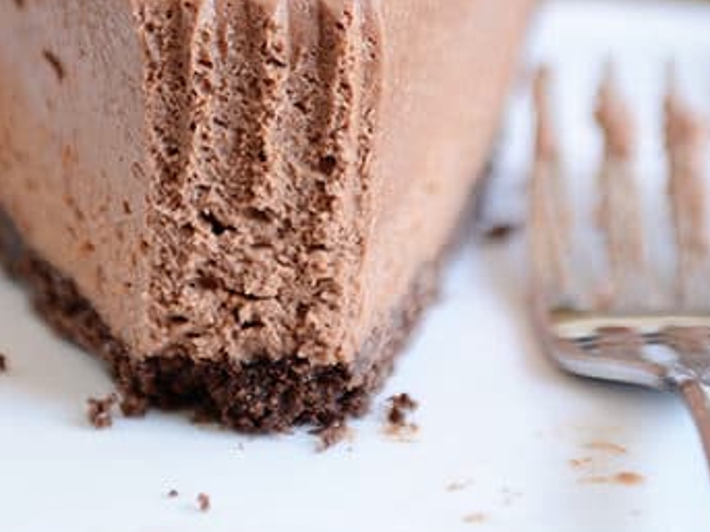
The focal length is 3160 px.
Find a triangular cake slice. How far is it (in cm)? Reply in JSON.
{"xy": [214, 46], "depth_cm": 31.3}
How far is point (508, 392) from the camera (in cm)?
32.3
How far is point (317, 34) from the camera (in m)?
0.31
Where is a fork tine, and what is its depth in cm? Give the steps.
Location: (619, 197)
Edges: (607, 63), (630, 307)
Apparent span = √((630 - 607)² + (307 - 63)²) = 245 px
Real span ≈ 2.6 cm
Depth = focal length · real span / apparent span = 3160 · 2.6 / 245 = 33.5 cm
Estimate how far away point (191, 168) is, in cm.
31.7
